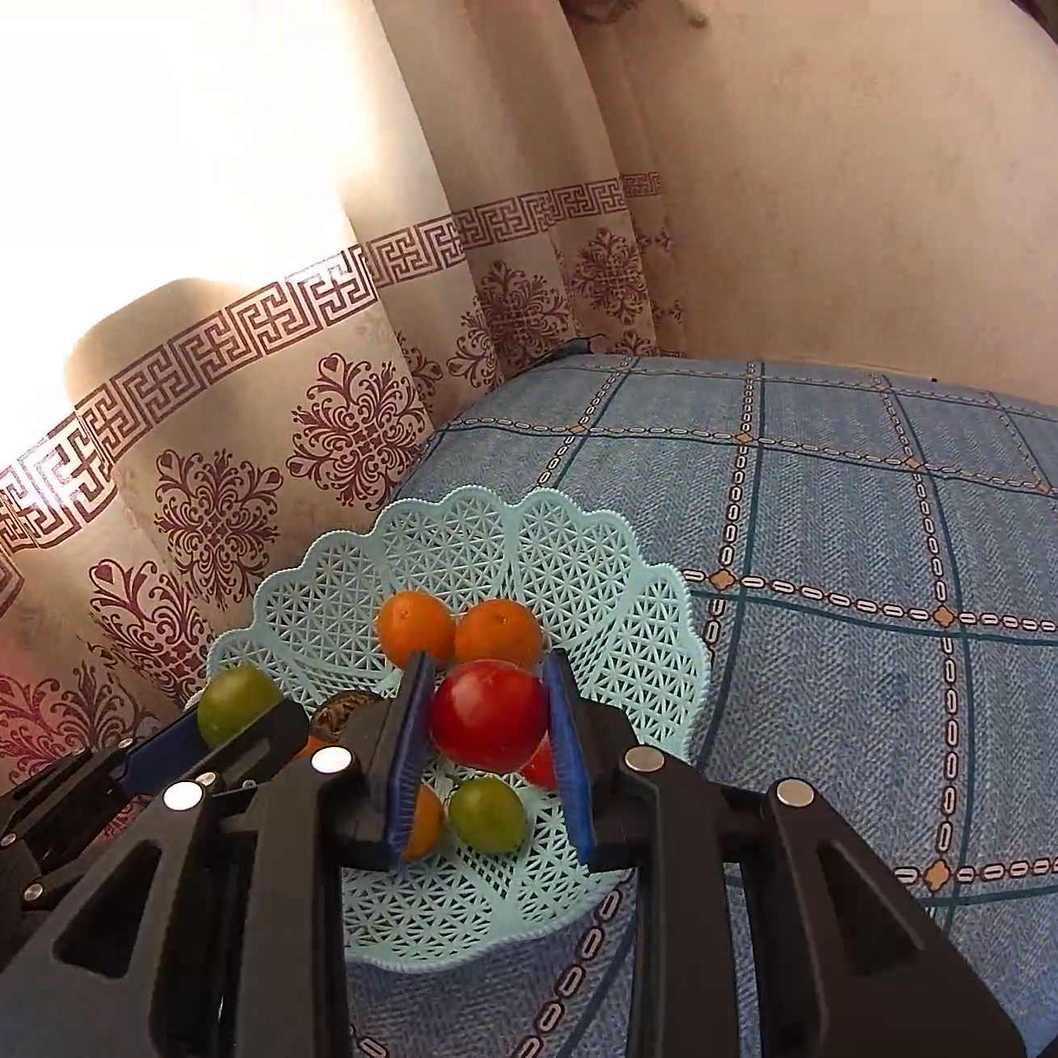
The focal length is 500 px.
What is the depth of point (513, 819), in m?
0.155
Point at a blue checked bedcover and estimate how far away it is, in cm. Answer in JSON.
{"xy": [910, 563], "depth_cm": 19.6}
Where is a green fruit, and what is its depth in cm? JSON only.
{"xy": [485, 813], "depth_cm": 15.6}
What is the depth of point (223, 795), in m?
0.070
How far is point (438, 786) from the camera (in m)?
0.189
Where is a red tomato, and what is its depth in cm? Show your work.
Position in the image: (490, 706)
Edges: (438, 690), (540, 741)
Size in pixels = √((540 − 438)² + (741 − 690)²) = 114 px
Actual size ≈ 2.6 cm
Distance from the camera = focal length × actual size / size in pixels = 500 × 2.6 / 114 = 11.4 cm
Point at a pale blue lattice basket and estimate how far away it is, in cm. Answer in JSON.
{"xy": [621, 615], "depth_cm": 20.2}
